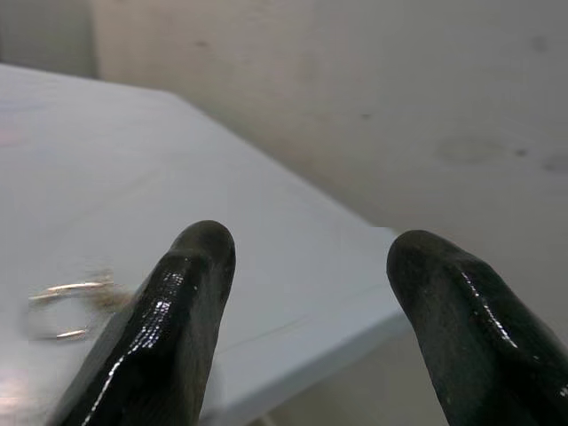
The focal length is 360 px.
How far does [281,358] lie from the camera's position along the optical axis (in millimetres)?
229

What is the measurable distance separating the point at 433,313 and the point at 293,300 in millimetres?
211

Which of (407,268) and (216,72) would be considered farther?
(216,72)

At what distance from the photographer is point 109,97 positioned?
847 millimetres

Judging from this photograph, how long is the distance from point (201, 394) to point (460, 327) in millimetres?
53

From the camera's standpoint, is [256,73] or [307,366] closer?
[307,366]

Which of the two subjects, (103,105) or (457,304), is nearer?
(457,304)

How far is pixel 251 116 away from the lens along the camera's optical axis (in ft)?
2.717

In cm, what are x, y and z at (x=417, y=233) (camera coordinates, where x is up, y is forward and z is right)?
(-0.5, 9.5, 3.4)

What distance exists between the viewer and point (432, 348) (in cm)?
8.0

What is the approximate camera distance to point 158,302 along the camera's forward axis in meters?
0.062

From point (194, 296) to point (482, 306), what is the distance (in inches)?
2.03

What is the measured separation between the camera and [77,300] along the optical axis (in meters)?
0.221

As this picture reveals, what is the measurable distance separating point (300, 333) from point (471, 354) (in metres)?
0.199

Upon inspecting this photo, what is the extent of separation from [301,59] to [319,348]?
661 millimetres

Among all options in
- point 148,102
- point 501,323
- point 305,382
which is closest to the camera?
point 501,323

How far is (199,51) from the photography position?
0.931 m

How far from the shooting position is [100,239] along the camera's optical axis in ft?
0.927

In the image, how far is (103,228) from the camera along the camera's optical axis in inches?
11.70

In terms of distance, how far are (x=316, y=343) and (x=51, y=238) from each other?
20.8 cm

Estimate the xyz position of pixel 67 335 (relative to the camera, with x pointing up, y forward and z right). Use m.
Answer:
(-0.068, 0.200, -0.122)

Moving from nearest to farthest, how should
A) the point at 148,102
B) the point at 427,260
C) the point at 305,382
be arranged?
the point at 427,260
the point at 305,382
the point at 148,102

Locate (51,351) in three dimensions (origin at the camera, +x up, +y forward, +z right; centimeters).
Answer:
(-7.3, 19.1, -12.5)
